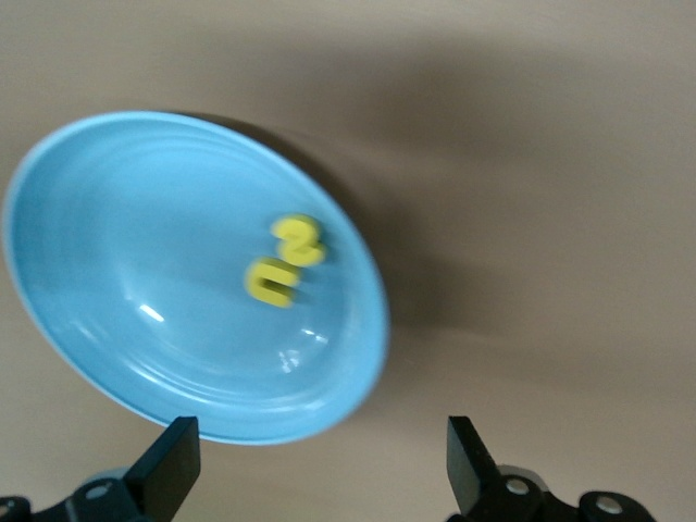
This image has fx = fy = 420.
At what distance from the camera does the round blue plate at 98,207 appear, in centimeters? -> 20.7 cm
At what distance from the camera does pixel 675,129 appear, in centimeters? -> 16.0 cm
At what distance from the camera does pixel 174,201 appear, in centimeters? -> 20.2 cm
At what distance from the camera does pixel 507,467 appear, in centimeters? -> 26.9 cm
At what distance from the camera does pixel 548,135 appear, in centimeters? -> 16.8 cm
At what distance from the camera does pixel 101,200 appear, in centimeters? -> 20.5 cm
